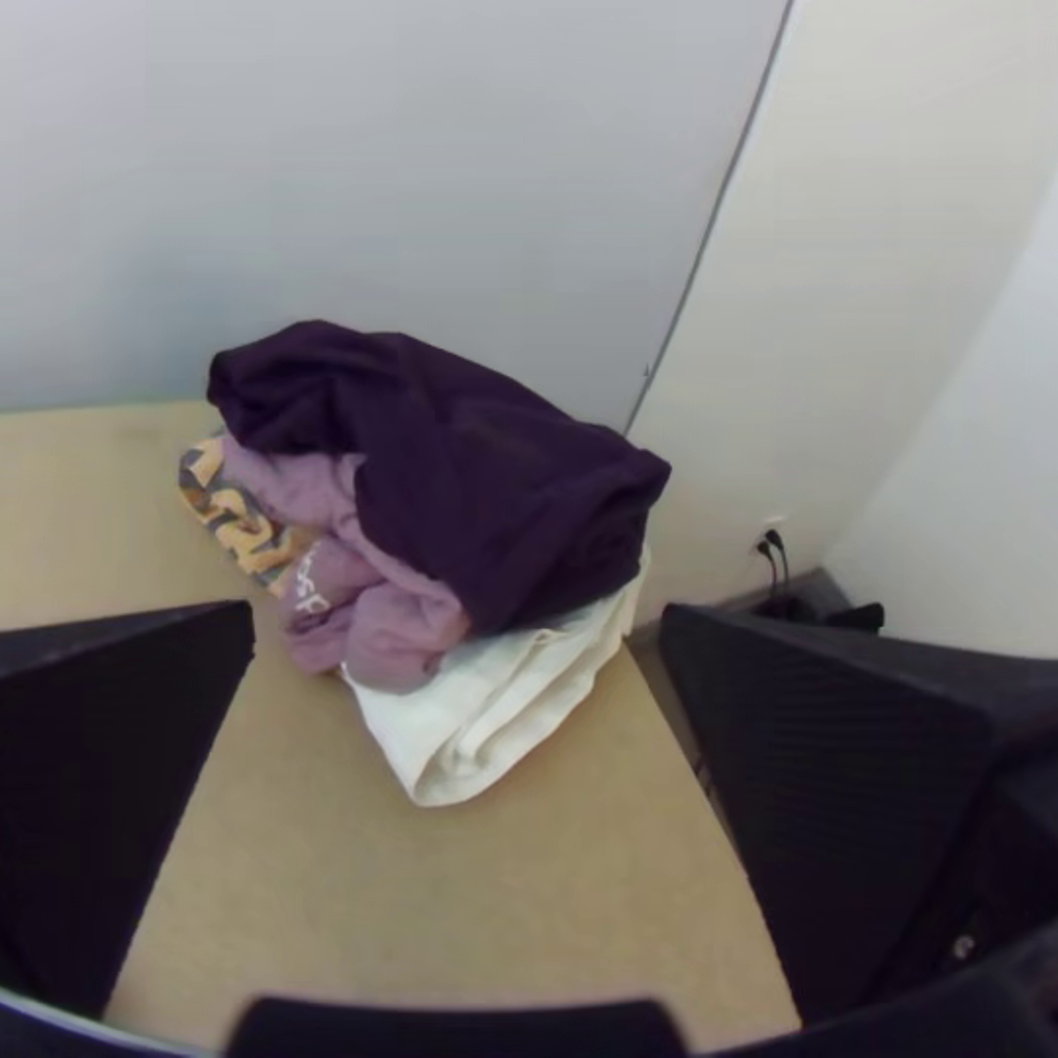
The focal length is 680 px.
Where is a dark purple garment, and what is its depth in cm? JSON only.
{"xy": [508, 490], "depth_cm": 31.8}
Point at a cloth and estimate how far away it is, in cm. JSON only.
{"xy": [373, 618], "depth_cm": 33.1}
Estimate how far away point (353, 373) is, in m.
0.356
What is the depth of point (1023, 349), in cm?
107.4
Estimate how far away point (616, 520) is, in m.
0.336
